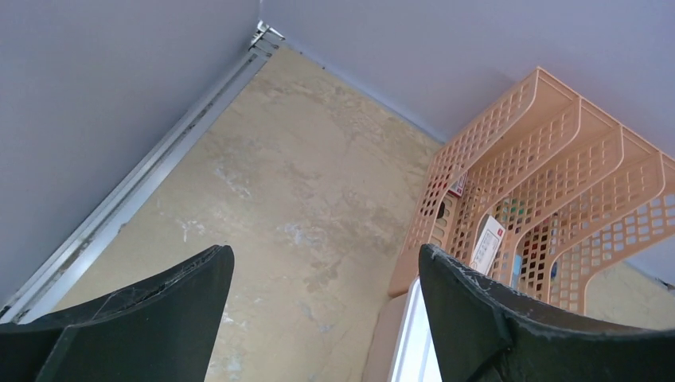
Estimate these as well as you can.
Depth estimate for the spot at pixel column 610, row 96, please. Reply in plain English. Approximately 54.7 cm.
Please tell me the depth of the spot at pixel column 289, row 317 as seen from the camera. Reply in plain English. Around 50.5 cm.
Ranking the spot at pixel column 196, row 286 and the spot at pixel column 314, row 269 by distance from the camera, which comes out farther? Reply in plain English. The spot at pixel column 314, row 269 is the farther one.
